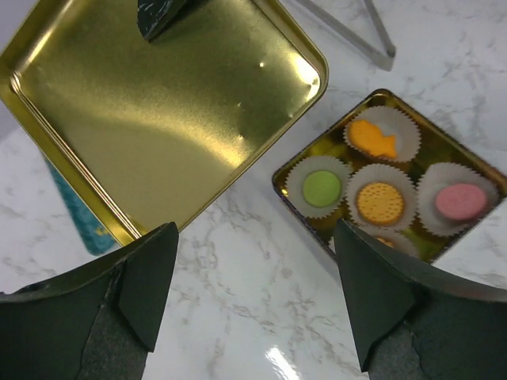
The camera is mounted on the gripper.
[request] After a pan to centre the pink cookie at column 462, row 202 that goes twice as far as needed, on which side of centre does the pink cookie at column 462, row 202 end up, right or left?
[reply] left
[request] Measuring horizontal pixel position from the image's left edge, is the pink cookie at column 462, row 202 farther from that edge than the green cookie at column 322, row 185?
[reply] yes
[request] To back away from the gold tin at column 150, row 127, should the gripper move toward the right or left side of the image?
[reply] right
